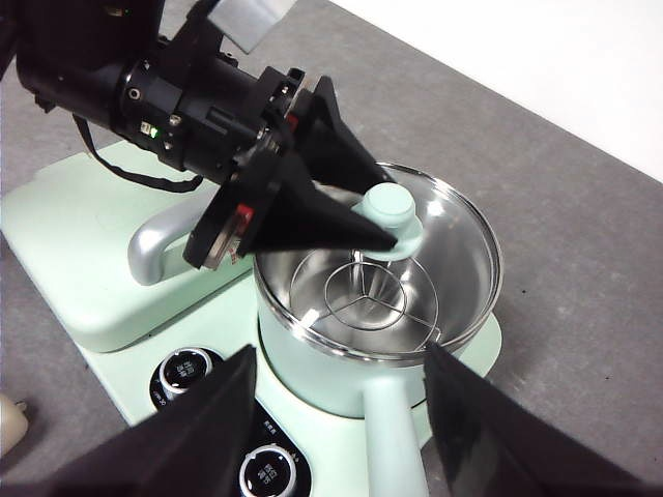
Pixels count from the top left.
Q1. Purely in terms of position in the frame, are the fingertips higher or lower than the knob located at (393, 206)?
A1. Lower.

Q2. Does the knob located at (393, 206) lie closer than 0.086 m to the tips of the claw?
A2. No.

